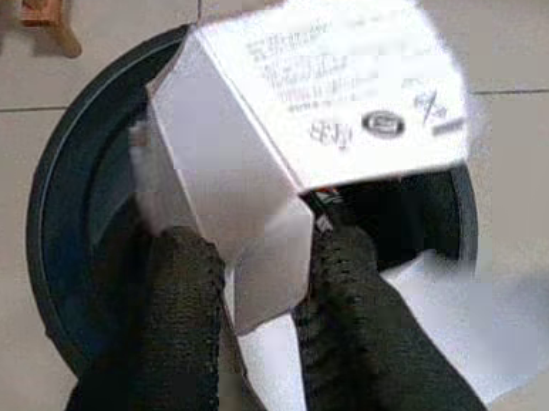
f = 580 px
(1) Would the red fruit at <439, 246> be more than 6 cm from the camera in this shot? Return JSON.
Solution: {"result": null}
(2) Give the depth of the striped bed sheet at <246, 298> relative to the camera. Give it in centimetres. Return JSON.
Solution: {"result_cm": null}
